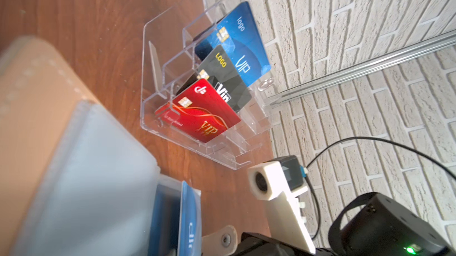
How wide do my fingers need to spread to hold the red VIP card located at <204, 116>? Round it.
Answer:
5 cm
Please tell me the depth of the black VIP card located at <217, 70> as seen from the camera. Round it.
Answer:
18 cm
